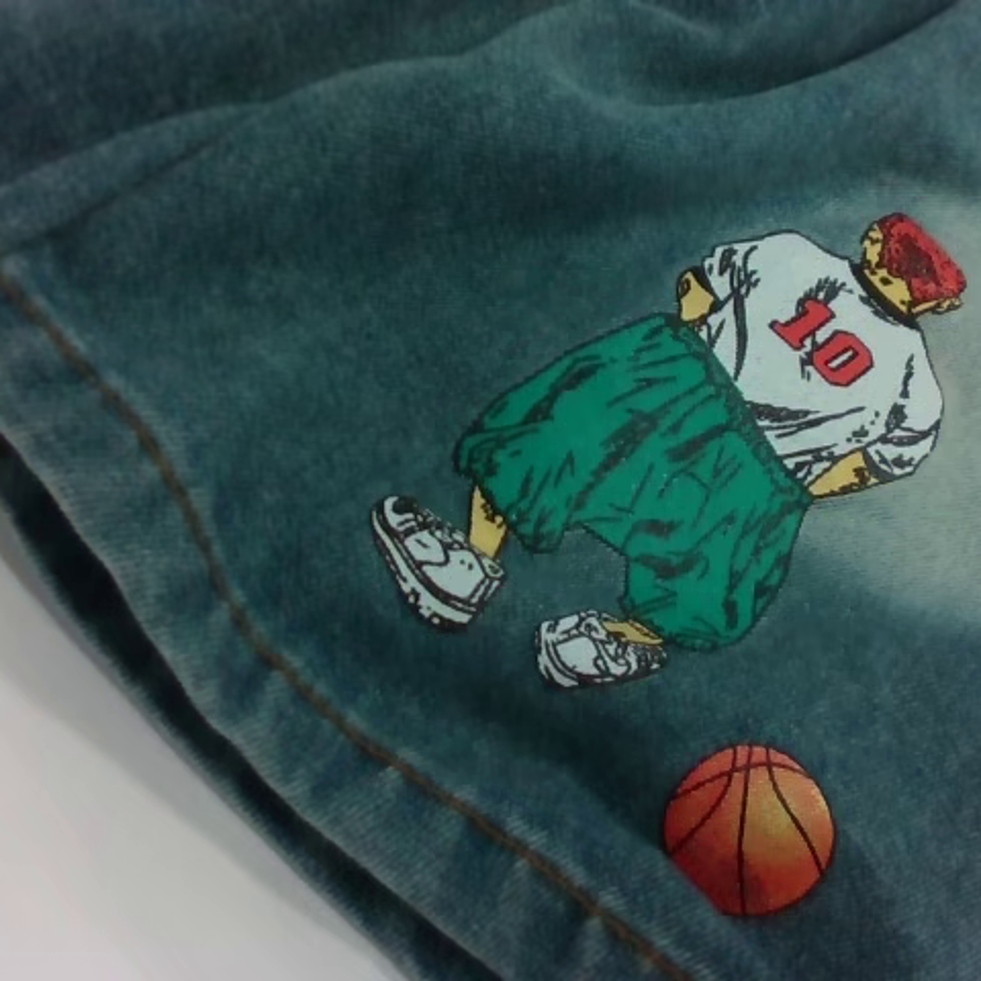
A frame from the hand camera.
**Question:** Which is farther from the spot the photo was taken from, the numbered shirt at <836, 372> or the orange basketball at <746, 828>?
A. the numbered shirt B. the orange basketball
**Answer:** A.

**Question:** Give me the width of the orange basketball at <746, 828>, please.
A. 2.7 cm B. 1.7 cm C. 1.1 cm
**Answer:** A.

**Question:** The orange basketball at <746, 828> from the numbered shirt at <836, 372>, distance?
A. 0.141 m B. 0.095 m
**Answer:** B.

